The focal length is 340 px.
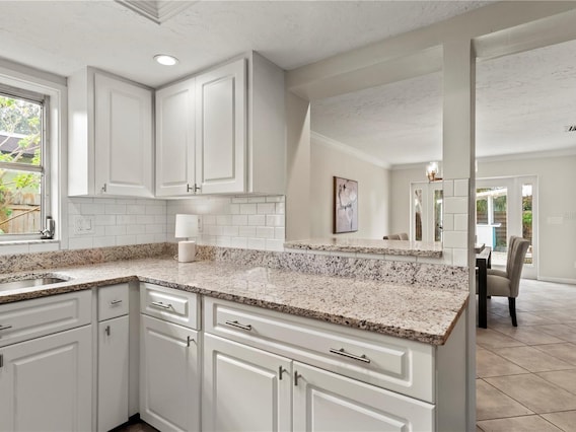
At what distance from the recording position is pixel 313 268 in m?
2.13

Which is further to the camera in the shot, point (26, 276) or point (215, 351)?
point (26, 276)

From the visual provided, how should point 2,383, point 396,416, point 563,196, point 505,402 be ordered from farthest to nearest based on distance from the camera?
1. point 563,196
2. point 505,402
3. point 2,383
4. point 396,416

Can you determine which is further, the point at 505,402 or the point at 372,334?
the point at 505,402

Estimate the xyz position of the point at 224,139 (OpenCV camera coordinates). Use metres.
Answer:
(-0.41, -0.49, 2.16)

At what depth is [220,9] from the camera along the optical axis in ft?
5.35

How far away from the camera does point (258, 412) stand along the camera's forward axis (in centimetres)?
146

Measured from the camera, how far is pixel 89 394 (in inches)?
69.0

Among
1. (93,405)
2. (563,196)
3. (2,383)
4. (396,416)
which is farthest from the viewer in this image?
(563,196)

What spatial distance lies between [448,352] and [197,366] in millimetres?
1156

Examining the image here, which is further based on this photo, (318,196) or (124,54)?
(318,196)

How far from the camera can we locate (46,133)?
2324 millimetres

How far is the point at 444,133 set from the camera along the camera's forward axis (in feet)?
5.70

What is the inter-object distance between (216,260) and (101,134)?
1.20 meters

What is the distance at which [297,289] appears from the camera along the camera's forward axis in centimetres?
165

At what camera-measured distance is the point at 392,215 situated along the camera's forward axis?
7572 millimetres

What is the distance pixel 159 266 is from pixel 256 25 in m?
1.63

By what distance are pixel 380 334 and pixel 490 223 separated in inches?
256

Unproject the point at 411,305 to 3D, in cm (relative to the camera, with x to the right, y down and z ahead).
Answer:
(50, 36, 139)

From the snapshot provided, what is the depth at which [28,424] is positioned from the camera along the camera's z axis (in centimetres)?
154

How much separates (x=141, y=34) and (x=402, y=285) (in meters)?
1.96

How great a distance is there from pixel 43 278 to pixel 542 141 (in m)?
6.46

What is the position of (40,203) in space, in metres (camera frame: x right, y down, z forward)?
(-1.74, -0.09, 2.30)
